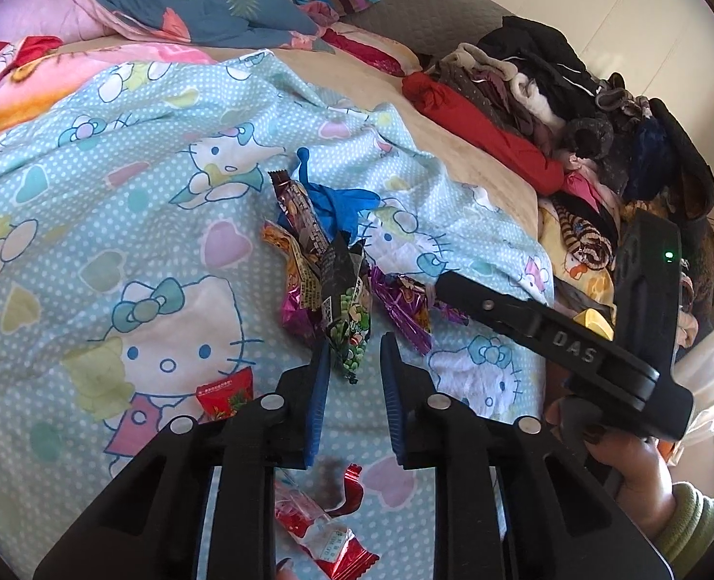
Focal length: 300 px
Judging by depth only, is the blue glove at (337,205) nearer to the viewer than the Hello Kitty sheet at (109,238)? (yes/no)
no
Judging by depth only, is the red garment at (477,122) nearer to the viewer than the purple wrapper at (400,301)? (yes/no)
no
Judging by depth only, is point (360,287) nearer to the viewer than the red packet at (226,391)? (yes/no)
no
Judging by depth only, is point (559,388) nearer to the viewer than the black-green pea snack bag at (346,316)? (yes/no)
no
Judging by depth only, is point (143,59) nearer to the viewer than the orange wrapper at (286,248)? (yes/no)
no
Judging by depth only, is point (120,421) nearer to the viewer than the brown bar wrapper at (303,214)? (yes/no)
yes
